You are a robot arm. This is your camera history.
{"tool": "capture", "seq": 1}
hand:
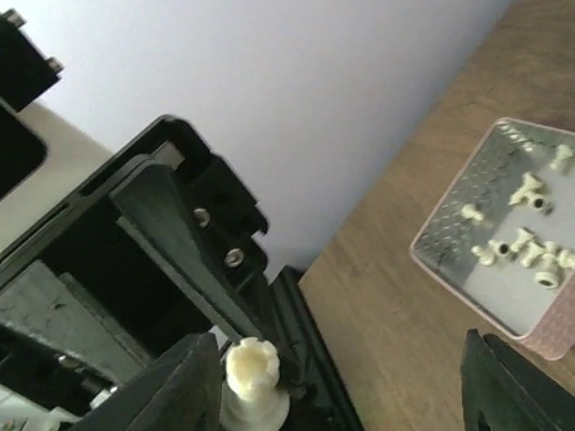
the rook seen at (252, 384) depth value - 10.9 cm
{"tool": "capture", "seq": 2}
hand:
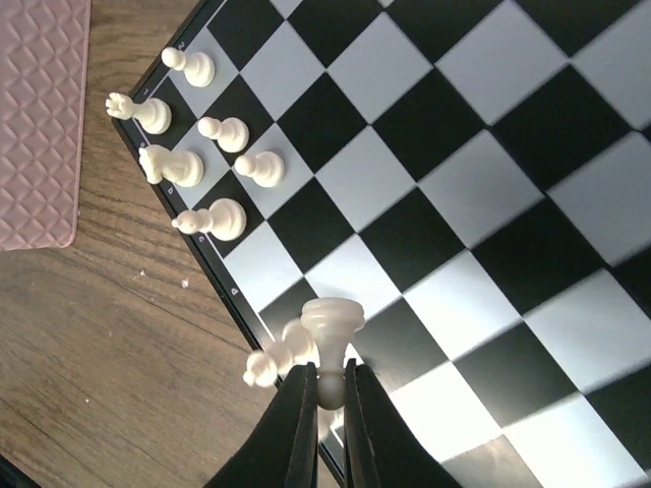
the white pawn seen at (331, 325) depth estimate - 9.4 cm
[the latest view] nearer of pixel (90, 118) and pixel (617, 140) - pixel (617, 140)
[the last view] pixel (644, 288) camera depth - 12.9 cm
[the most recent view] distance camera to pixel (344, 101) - 16.5 cm
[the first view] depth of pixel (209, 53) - 64.9 cm
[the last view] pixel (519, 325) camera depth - 14.5 cm
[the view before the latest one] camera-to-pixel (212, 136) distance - 69.9 cm
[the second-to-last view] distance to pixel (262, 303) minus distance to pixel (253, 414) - 5.5 cm
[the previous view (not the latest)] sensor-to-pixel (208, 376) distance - 9.0 cm
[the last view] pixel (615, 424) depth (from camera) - 13.5 cm
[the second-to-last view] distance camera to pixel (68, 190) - 17.7 cm
